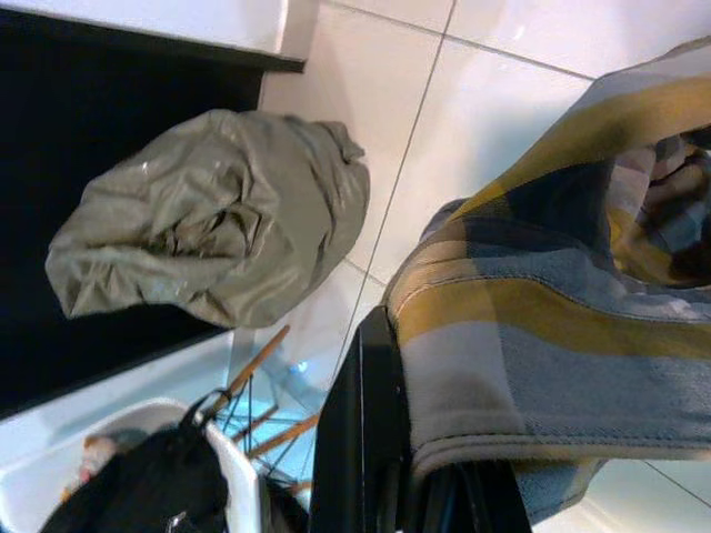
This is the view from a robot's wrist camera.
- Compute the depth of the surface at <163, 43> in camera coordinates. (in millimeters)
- 830 mm
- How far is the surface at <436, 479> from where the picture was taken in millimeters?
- 68 mm
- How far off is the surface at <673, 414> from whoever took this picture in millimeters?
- 79 mm
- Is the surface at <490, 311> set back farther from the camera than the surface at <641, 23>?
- no
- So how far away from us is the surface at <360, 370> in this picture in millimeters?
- 83 mm
